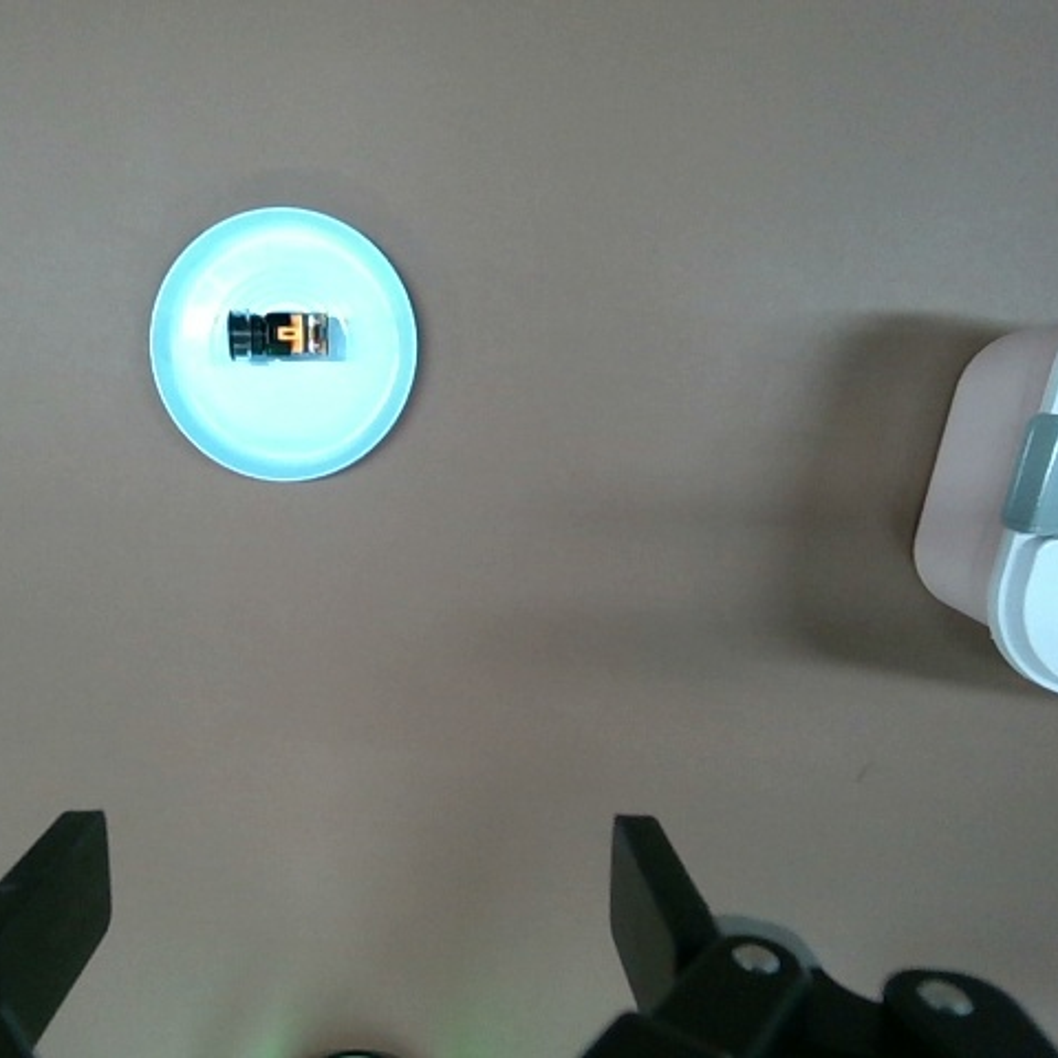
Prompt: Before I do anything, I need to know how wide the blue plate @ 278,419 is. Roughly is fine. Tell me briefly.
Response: Around 18 centimetres across.

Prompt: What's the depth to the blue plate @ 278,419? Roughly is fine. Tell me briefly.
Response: Looks like 61 centimetres.

